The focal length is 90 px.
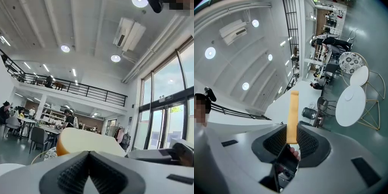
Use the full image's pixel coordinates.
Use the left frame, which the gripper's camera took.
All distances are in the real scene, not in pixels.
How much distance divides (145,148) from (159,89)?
241.2cm

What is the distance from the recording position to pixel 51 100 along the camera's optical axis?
6.001 m

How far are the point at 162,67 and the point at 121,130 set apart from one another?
3435 mm

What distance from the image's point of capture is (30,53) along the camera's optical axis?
5520 mm

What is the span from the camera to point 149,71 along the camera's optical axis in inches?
159.60

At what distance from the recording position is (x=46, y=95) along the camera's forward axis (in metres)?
4.765

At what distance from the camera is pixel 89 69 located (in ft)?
19.384

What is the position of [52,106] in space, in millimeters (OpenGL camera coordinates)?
(-2619, -498, -4637)

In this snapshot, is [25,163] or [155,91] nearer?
[25,163]

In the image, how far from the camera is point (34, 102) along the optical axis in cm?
684.2

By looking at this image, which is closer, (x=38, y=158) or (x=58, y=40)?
(x=38, y=158)

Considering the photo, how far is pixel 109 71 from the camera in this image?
5968 millimetres

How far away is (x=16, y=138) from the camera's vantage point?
6.477 feet

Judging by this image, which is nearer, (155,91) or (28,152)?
(28,152)

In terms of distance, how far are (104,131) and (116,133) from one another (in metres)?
2.699

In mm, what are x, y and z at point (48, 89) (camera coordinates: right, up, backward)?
(-2925, 522, -4827)

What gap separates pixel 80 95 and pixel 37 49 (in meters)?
5.256
